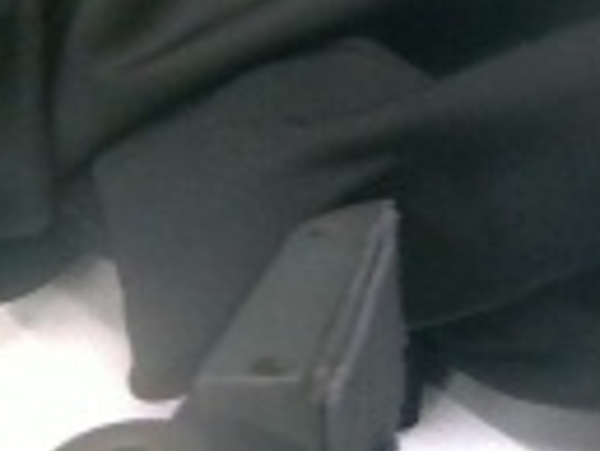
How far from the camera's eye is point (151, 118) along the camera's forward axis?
0.458 feet

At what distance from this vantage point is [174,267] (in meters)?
0.129

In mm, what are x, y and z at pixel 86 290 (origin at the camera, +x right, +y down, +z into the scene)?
(-30, 10, 161)

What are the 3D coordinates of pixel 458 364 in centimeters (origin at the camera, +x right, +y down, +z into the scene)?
(2.0, 1.7, 12.5)

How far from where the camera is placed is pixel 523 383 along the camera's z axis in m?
0.119

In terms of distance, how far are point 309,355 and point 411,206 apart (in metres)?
0.058

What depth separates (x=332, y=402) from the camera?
0.229ft

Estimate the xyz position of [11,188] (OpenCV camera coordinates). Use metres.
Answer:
(-0.036, -0.005, 0.143)

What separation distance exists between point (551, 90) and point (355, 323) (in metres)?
0.051

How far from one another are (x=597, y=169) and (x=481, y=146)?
0.014 m

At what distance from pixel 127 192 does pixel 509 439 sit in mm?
57

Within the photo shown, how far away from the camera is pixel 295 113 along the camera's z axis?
0.435ft

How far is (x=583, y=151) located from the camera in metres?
0.117

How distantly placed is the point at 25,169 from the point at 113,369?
30mm

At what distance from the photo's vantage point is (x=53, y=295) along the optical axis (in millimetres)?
162

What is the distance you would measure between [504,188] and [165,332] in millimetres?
44

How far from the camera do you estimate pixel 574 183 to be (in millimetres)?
117

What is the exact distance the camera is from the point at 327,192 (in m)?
0.127
